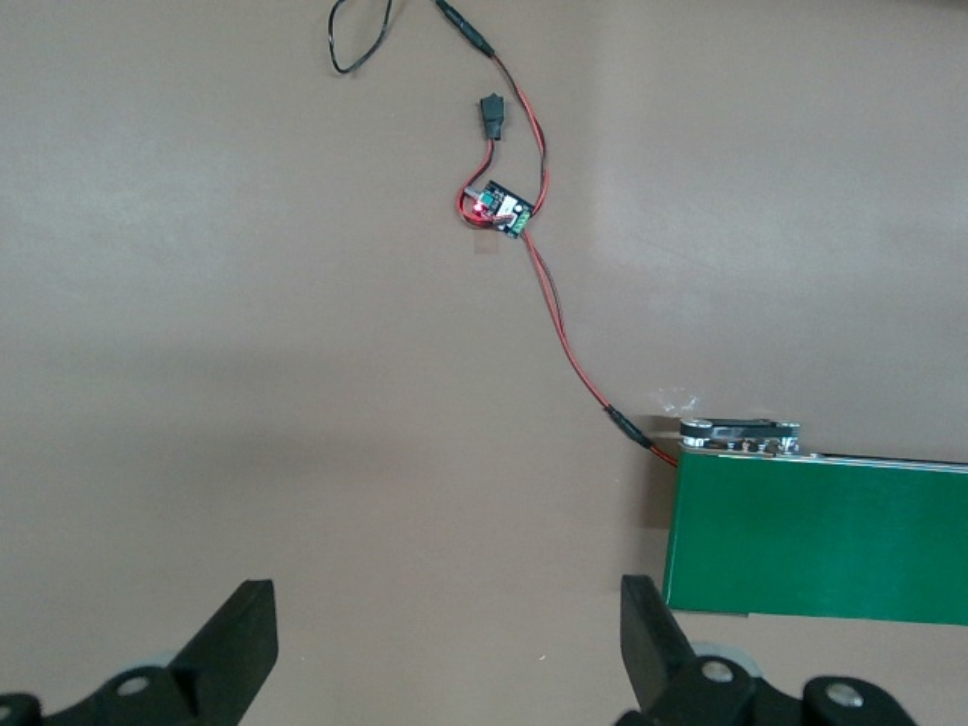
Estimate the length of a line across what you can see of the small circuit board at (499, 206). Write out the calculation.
Physical size ≈ 6.1 cm
Edge pixels: (471, 189), (526, 224)
Apparent size = √((526 − 471)² + (224 − 189)²) = 65 px
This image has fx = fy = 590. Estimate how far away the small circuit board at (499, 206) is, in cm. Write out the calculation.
Distance from the camera = focal length × physical size / apparent size = 590 × 6.1 / 65 = 55.4 cm
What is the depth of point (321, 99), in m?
0.535
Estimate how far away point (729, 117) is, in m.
0.548
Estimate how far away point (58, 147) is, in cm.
53.4
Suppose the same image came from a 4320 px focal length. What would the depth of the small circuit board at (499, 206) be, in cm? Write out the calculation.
Distance from the camera = focal length × physical size / apparent size = 4320 × 6.1 / 65 = 405.4 cm
